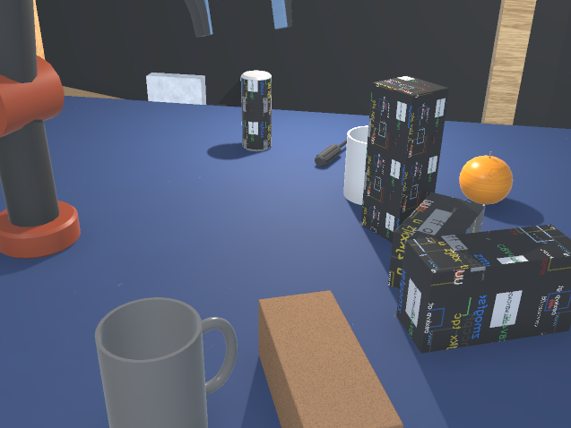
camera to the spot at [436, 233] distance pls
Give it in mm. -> It's roughly 682 mm from the lens.
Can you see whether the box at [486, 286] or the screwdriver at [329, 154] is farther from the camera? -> It's the screwdriver.
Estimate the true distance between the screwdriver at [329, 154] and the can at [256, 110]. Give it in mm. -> Just about 147 mm.
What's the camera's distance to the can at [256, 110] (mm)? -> It's roughly 1053 mm from the lens.
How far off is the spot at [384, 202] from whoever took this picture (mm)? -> Looks like 796 mm.
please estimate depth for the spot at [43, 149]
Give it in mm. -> It's 738 mm away.
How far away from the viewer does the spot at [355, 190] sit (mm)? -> 902 mm or so.
